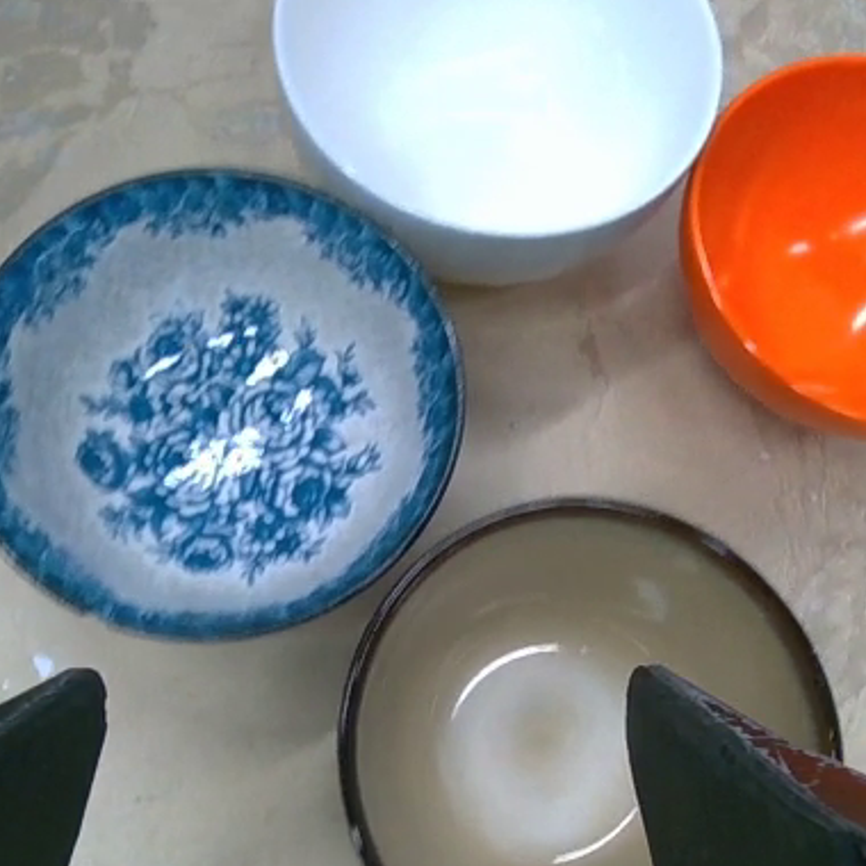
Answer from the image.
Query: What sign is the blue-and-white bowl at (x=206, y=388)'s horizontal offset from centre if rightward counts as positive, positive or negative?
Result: Negative.
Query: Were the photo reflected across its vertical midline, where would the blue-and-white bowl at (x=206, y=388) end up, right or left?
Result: Right.
